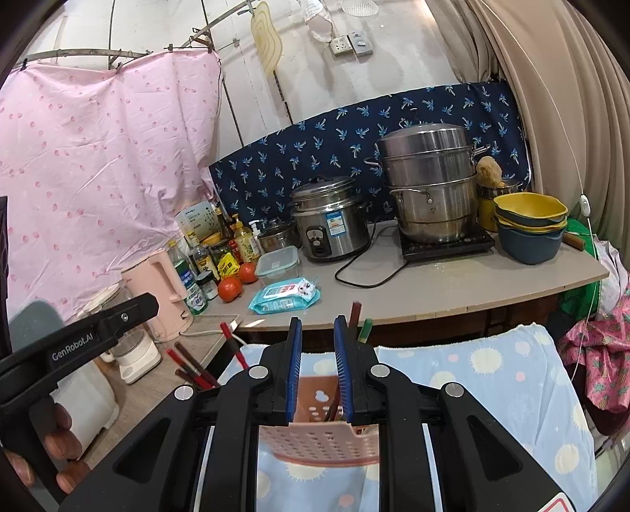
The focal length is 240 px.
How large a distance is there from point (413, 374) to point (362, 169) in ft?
2.63

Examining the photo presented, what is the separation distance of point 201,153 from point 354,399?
1.23m

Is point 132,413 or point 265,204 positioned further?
point 265,204

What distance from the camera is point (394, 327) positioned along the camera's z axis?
522mm

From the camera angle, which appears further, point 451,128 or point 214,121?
point 214,121

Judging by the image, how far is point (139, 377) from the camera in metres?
0.45

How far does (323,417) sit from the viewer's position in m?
0.29

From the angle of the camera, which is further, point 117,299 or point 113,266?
point 113,266

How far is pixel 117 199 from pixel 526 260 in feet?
4.15

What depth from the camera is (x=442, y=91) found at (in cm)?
67.6

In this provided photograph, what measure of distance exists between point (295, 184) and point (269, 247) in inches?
11.95

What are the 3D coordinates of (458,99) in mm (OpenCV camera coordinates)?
(555, -649, 672)

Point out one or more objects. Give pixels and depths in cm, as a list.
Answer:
- pink perforated utensil holder (319,441): 22.0 cm
- green chopstick (365,329): 22.4 cm

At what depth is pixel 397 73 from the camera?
0.78m

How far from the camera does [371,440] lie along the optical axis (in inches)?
8.41

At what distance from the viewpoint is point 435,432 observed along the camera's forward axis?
59 mm

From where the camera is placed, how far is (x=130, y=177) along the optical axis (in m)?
0.68

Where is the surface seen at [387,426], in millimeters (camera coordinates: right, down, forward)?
(20, 45, 55)
